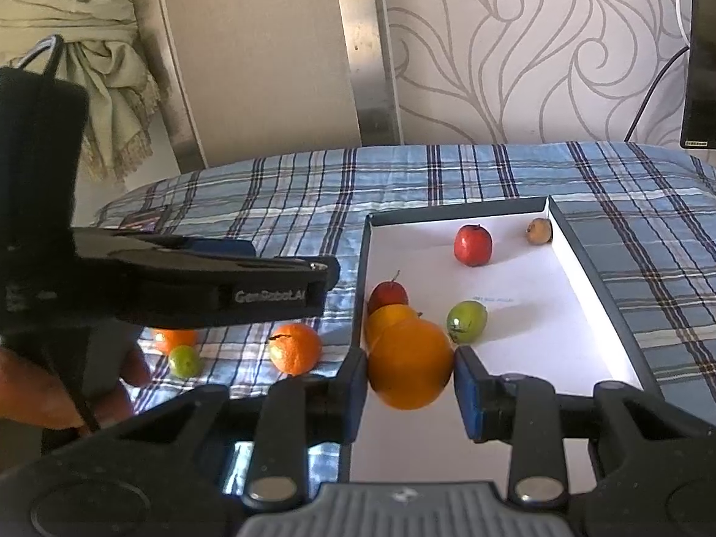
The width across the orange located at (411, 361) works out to 25 mm.
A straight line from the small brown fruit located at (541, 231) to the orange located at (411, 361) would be 301 mm long.
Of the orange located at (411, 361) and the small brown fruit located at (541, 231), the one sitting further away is the small brown fruit.
